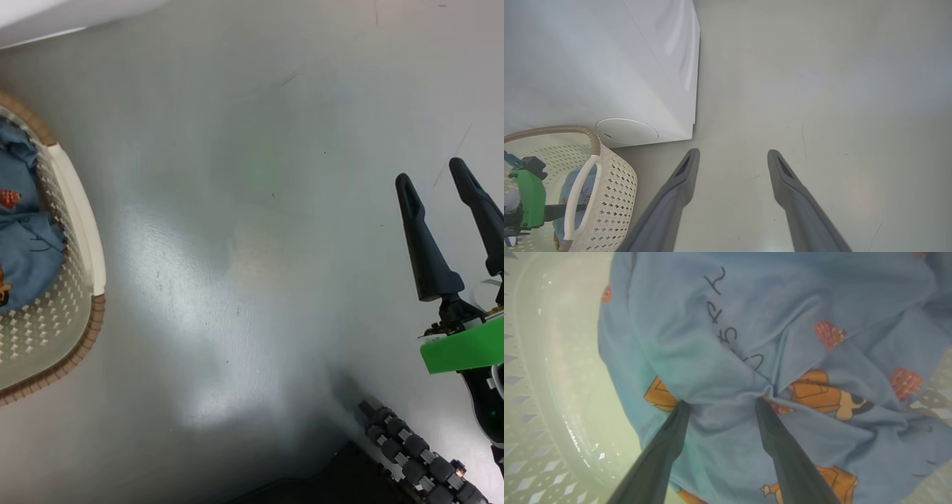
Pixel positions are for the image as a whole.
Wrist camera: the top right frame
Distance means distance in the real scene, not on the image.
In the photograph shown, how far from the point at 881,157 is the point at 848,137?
0.06m

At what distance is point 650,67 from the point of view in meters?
0.22

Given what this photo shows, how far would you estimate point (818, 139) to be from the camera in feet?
1.08

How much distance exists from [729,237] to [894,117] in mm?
384

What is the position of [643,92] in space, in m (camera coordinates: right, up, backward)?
(-0.113, 0.045, -0.229)

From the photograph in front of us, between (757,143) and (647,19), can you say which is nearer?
(647,19)

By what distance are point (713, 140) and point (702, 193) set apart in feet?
0.36

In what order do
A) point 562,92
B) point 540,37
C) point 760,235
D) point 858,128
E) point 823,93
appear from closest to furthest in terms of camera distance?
point 540,37 → point 562,92 → point 760,235 → point 858,128 → point 823,93

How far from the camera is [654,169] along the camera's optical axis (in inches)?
14.24

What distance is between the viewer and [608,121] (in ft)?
0.93

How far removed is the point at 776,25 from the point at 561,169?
2.259 ft

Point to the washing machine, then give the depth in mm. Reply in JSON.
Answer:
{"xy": [609, 70], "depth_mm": 194}

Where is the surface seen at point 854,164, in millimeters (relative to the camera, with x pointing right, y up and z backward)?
(225, -68, -297)

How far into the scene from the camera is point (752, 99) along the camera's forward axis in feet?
1.33

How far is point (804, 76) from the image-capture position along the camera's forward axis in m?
0.41

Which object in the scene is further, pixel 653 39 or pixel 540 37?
pixel 653 39

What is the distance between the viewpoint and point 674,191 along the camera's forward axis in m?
0.07

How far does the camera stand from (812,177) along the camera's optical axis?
0.30m
